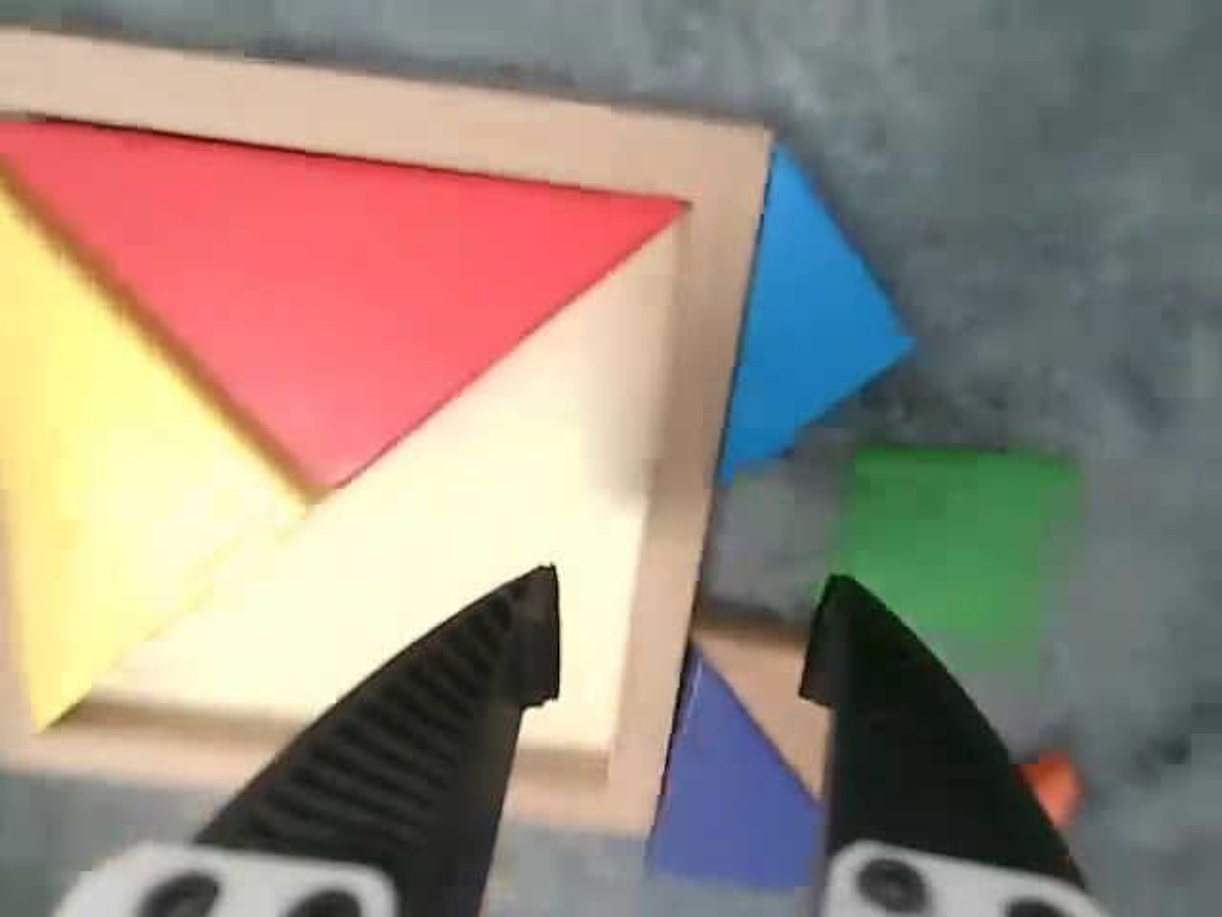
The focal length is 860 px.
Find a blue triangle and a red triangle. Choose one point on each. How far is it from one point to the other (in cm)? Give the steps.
Blue triangle: pixel (821, 329), depth ≈ 12.3 cm
Red triangle: pixel (340, 291), depth ≈ 12.0 cm
Offset in the image plane ≈ 6.8 cm
Depth offset = 12.3 - 12.0 = 0.3 cm
Total distance = √(offset in the image plane² + depth offset²) = √(6.8² + 0.3²) = 6.8 cm
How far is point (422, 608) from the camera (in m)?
0.148
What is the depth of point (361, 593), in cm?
14.7
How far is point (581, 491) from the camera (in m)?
0.139
